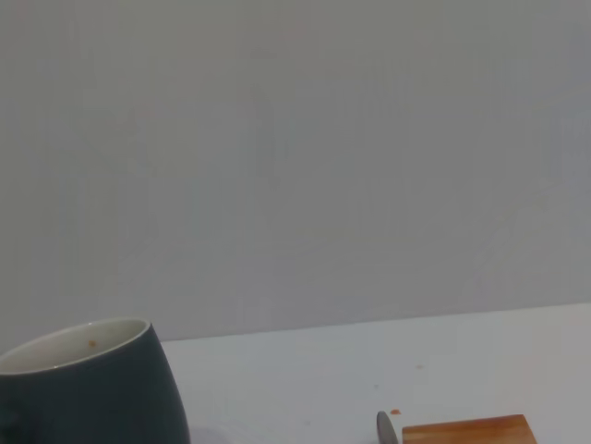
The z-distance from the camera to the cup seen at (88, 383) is 0.257 m.
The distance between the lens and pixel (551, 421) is 0.308 m.
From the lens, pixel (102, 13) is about 0.504 m away.
